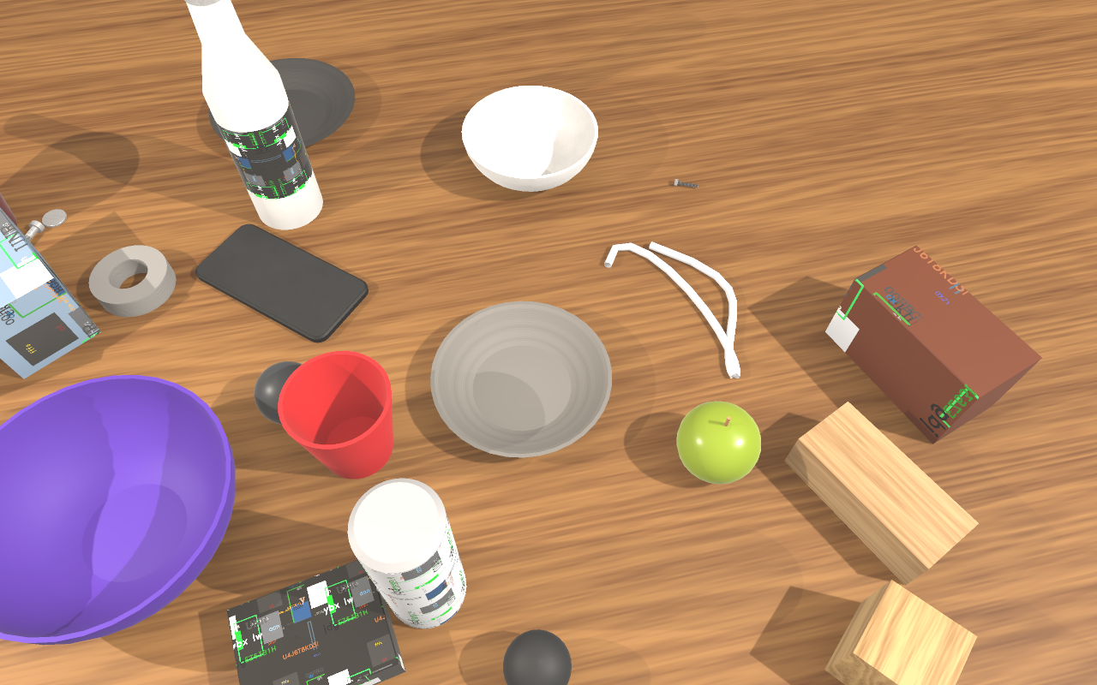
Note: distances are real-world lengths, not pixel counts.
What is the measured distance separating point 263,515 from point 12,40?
0.678m

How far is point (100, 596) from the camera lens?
1.661 feet

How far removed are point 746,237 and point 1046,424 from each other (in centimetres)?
28.1

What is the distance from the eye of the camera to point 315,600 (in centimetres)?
48.5

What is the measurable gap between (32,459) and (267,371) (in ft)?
0.544

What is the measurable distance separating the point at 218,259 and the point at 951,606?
2.086 ft

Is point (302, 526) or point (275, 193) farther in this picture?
point (275, 193)

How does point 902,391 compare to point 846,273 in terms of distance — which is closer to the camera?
point 902,391

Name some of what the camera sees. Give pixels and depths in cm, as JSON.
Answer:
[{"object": "bowl", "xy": [107, 506], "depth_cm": 54.4}, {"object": "cube", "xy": [900, 643], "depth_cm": 44.7}]

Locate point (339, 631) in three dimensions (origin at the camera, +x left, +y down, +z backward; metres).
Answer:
(0.131, 0.182, -0.474)

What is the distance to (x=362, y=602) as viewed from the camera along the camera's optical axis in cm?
48.4

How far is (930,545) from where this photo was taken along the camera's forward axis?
19.55 inches

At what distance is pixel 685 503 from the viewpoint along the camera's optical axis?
0.551 m

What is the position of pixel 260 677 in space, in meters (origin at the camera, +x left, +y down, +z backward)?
(0.175, 0.204, -0.460)

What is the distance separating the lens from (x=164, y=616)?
0.506 m

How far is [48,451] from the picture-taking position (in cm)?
53.2

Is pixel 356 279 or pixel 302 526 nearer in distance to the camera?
pixel 302 526

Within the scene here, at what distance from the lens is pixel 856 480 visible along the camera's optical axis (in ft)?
1.711
